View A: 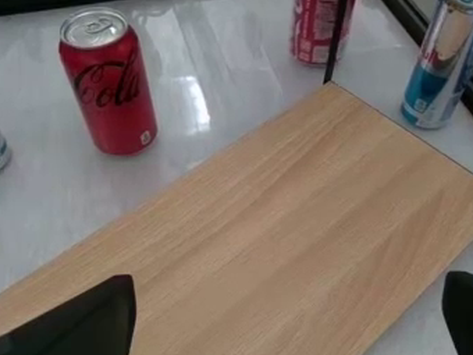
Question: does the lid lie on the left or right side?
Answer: Left.

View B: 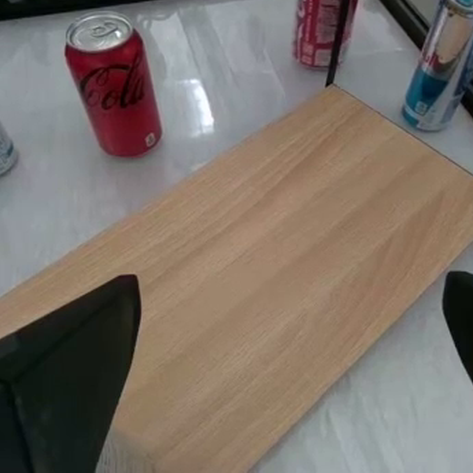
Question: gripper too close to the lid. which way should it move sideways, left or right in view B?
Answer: Right.

